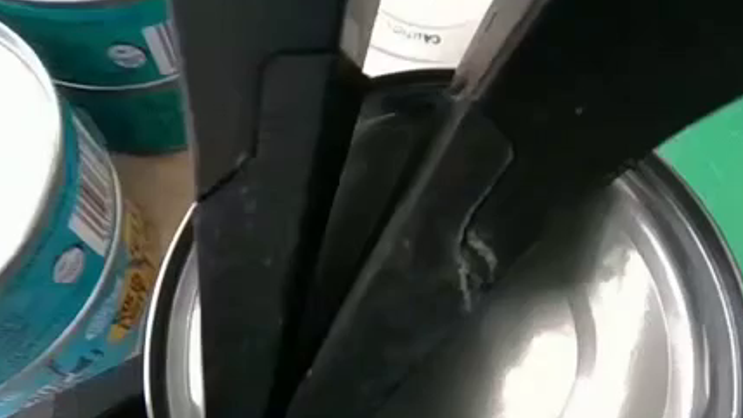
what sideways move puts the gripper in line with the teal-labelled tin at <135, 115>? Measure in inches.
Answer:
Left by 3.1 in.
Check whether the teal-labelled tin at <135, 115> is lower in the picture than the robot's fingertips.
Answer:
No.
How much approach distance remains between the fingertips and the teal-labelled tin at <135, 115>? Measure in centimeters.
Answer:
Around 6.2 cm.
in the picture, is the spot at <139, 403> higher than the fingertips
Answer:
No.
